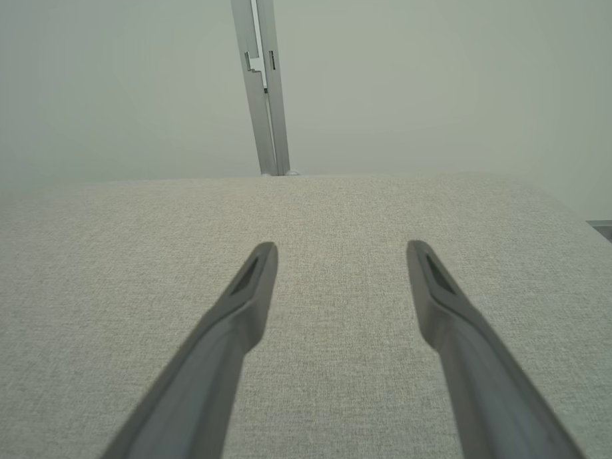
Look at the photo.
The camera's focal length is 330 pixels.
For the spot at pixel (x=74, y=390) and the spot at pixel (x=186, y=260), whose distance to the camera is larger? Reply in plain English.
The spot at pixel (x=186, y=260) sits farther back.
please estimate depth for the spot at pixel (x=96, y=7)
Use cm. Reply in plain English.
The spot at pixel (x=96, y=7) sits about 61 centimeters away.
Say which is more distant from the camera: the spot at pixel (x=150, y=260) or the spot at pixel (x=218, y=100). Reply in plain English.
That would be the spot at pixel (x=218, y=100).
I want to know how far the spot at pixel (x=374, y=438) is from the camera. Use cm. Reply in plain English.
About 17 centimeters.
depth from camera for the spot at pixel (x=104, y=294)
Use cm. Reply in plain English.
It's 27 centimeters away.
